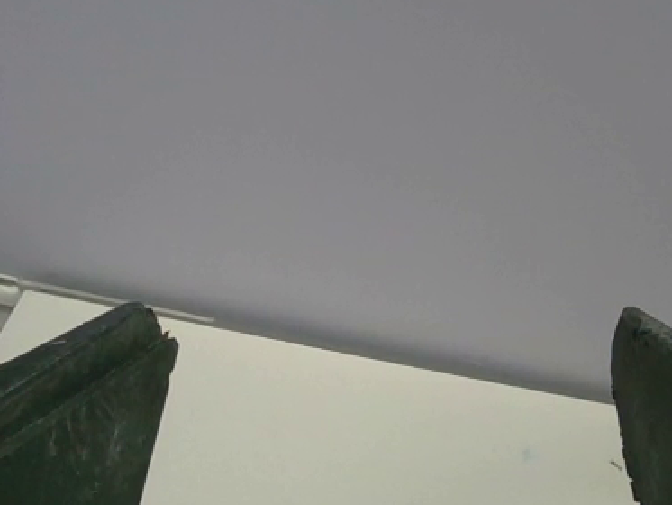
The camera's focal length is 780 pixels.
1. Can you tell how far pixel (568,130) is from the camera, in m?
About 0.555 m.
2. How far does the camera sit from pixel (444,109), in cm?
That's 55.3 cm.
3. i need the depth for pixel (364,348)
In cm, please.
Its depth is about 71.2 cm.
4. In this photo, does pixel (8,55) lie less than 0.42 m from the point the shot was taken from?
No
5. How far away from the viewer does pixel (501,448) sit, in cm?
It's 65.7 cm away.
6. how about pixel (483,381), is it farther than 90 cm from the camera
No
